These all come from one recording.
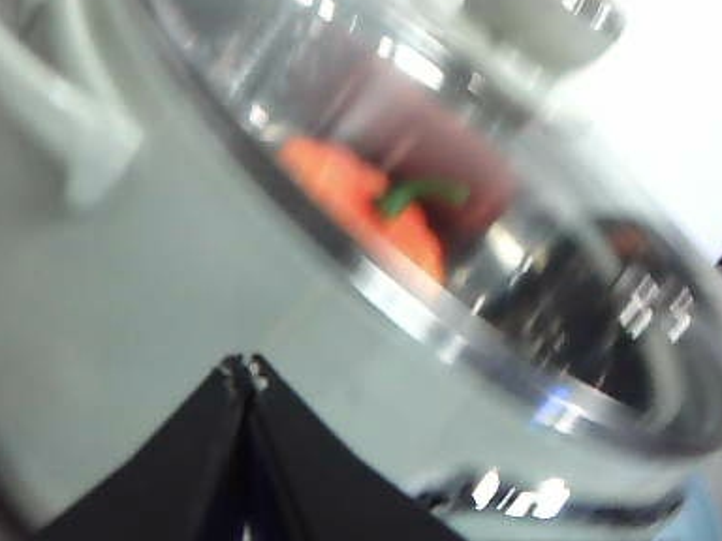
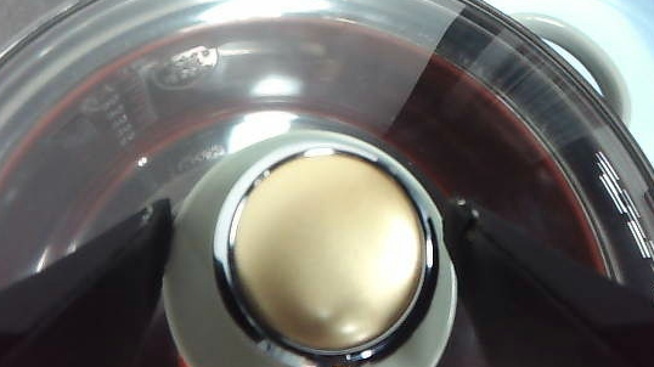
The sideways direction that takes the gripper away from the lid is right.
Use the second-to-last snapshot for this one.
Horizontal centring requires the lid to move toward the left.
